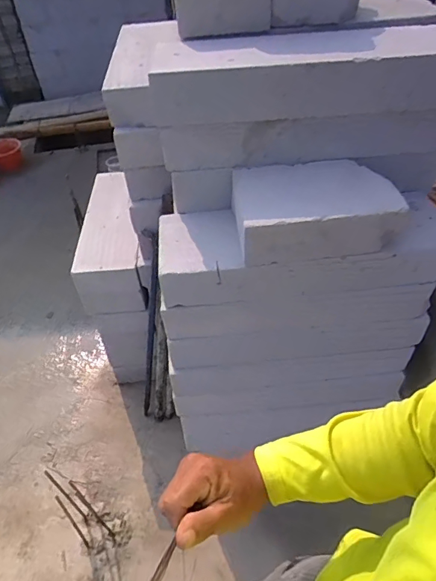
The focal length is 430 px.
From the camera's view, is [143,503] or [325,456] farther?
[143,503]

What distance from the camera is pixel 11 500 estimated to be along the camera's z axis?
146.7 cm

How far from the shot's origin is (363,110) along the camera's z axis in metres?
0.796

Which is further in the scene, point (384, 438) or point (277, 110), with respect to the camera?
point (277, 110)

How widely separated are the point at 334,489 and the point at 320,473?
0.023m

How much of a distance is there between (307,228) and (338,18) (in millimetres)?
502

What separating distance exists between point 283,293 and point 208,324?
0.178 meters

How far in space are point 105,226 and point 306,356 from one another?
0.845 meters

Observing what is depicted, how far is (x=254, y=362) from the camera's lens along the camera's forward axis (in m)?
1.037

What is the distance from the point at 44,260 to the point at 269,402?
1556 millimetres

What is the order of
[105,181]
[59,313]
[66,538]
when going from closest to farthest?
1. [66,538]
2. [105,181]
3. [59,313]

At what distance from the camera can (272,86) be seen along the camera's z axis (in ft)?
2.534

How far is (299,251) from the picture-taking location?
80.4cm

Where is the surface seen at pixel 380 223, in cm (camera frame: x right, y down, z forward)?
(28.9, -12.0, 76.5)

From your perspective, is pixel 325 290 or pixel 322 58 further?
pixel 325 290

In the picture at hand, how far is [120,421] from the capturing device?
1627 mm

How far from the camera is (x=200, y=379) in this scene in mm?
1059

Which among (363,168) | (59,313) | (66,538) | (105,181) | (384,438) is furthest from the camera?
(59,313)

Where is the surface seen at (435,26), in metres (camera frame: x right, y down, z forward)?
(0.419, -0.509, 0.826)

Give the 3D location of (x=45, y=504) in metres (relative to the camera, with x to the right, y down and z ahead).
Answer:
(-0.575, 0.714, 1.431)

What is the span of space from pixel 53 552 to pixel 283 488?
123.1 centimetres

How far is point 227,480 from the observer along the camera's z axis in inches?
15.82

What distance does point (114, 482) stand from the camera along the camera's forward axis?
4.804 ft
